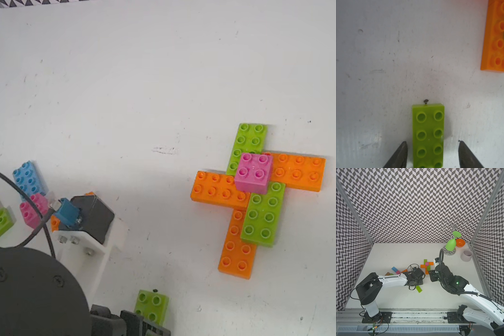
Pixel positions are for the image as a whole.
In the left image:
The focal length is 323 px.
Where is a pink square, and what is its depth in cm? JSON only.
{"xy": [254, 171], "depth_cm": 31.9}
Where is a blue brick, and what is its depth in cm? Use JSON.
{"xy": [28, 178], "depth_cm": 43.8}
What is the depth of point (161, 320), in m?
0.312
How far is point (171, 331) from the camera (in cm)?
30.9
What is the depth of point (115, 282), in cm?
34.1
